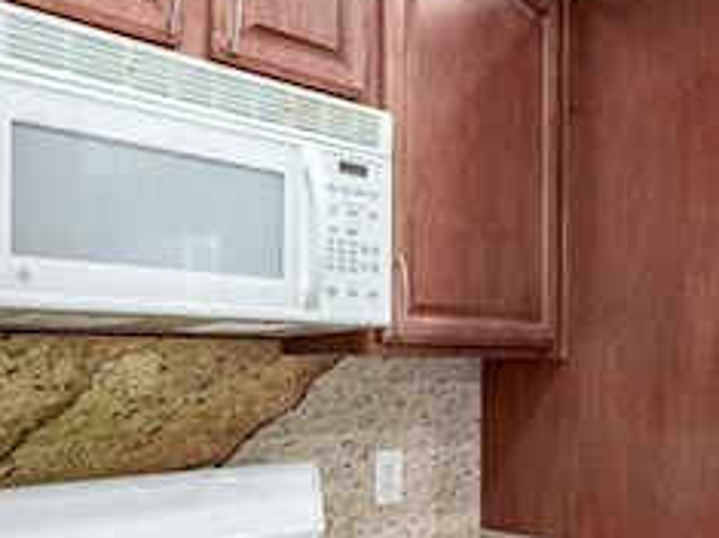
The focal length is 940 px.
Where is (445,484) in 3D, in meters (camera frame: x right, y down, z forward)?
(0.23, 0.56, 2.41)

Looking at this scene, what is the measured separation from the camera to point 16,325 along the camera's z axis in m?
1.59

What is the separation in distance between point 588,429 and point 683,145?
0.70 meters

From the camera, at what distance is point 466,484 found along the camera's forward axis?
2.45 metres

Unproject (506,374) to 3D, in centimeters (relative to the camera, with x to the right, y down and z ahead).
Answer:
(39, 28, 243)

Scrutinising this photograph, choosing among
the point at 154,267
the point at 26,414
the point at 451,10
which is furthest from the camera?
the point at 451,10

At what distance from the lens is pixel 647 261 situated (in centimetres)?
211

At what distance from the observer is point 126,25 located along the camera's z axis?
1.56m

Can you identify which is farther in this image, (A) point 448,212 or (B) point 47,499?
(A) point 448,212

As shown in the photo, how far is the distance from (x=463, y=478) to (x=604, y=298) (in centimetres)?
63

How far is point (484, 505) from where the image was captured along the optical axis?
2459mm

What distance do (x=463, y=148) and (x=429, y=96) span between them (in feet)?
0.46

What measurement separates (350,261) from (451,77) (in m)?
0.57

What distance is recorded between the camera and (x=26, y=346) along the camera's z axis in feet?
5.80

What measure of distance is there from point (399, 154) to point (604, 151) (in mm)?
584

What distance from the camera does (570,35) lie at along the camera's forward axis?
7.65ft

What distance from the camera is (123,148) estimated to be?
57.7 inches

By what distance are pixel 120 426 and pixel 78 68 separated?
2.41ft

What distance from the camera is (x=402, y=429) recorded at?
232 centimetres

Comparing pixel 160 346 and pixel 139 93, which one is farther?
pixel 160 346

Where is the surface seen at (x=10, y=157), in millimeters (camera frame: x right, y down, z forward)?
(-458, -143, 1358)

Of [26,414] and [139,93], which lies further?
[26,414]

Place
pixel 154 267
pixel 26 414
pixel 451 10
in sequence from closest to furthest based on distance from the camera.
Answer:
pixel 154 267 < pixel 26 414 < pixel 451 10
